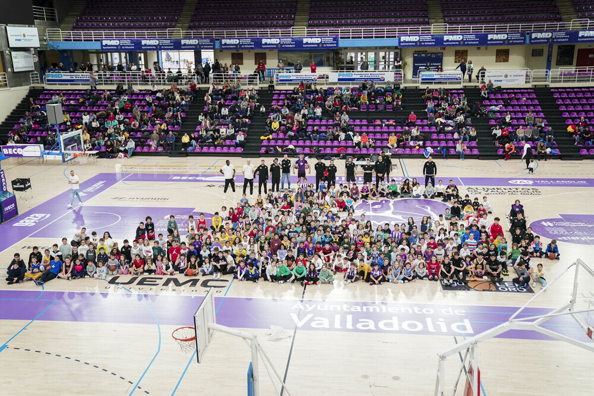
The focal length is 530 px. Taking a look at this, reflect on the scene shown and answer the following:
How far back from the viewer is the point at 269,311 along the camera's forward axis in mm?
13727

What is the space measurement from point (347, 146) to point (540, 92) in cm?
1491

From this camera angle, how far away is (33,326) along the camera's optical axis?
1298 cm

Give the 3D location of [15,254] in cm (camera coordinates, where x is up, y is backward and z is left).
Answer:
(-165, -1540, 815)

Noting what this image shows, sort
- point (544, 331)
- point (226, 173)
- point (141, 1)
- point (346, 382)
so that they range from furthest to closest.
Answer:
point (141, 1) > point (226, 173) > point (346, 382) > point (544, 331)

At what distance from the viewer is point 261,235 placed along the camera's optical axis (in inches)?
695

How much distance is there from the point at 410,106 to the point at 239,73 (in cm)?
1339

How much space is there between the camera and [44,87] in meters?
40.8

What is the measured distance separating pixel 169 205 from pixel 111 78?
23352 mm

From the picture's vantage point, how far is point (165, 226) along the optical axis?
66.9 feet

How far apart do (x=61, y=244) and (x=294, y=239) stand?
26.6 ft

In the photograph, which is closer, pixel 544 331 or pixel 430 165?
pixel 544 331

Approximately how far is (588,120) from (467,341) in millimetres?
30554

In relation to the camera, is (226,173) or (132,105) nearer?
(226,173)

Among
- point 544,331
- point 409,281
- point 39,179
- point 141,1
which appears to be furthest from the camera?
point 141,1

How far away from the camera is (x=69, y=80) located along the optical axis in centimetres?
4069

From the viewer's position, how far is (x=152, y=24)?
144 feet

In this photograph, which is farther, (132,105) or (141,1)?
(141,1)

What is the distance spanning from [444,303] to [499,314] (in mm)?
1380

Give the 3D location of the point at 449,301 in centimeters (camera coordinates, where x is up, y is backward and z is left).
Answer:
(-275, -1407, -404)

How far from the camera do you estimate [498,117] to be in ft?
113

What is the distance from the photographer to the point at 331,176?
23750 millimetres

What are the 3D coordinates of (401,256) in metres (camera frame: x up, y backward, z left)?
(-1.72, -15.75, -3.08)
